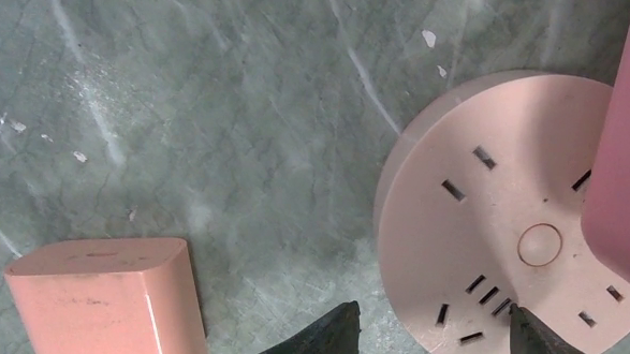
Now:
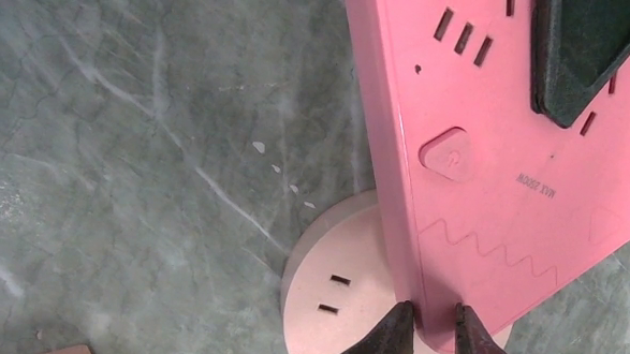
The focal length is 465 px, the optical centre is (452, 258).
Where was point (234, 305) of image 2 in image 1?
[350, 231]
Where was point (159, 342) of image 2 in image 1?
[257, 256]
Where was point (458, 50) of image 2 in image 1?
moved
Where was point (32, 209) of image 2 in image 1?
[153, 60]
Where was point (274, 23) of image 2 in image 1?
out of view
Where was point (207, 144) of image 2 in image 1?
[369, 20]
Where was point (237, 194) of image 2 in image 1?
[388, 94]
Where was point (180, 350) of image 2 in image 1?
[279, 270]
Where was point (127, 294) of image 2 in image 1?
[235, 189]
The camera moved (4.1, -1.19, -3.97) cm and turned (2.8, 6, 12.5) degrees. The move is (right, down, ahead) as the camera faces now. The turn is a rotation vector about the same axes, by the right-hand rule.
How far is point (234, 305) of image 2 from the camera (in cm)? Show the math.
In image 1: (350, 231)
Lens distortion: small
Corrected for the turn = (350, 231) rotated by (-2.8, -6, -12.5) degrees = (297, 282)
Shift in x = 297 − 234 = 63 px
Pixels from centre = 297 − 452 = -155 px
Depth = (focal length × move right − pixels from centre × move ahead) ÷ shift = (465 × 4.1 − (-155) × (-3.97)) ÷ 63 = (1906.5 − 615.35) ÷ 63 = 1291.15 ÷ 63 = 20.5 cm
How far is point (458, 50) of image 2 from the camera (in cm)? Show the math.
In image 1: it moved, so can't triangulate
Depth ≈ 11.7 cm
